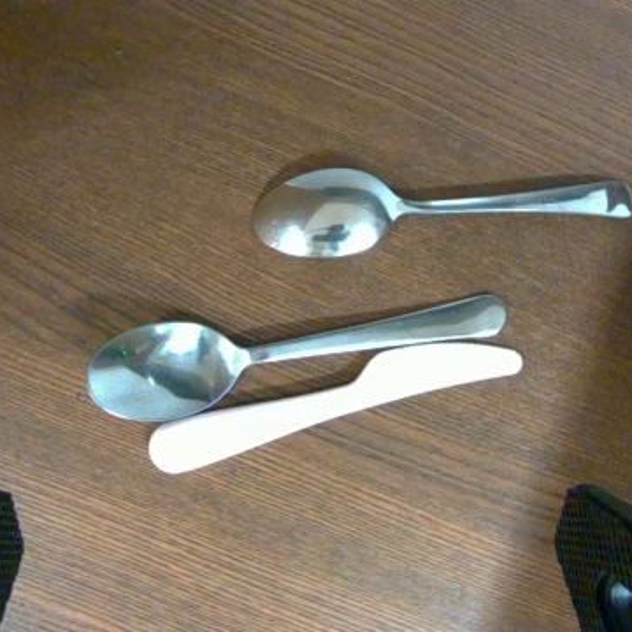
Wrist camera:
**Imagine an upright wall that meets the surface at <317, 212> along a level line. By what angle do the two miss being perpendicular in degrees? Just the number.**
12

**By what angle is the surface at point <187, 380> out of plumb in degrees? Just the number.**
65

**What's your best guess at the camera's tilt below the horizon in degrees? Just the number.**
80

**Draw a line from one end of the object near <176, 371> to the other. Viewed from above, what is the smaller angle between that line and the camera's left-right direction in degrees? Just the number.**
7

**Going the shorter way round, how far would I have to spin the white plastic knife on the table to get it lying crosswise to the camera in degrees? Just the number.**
16

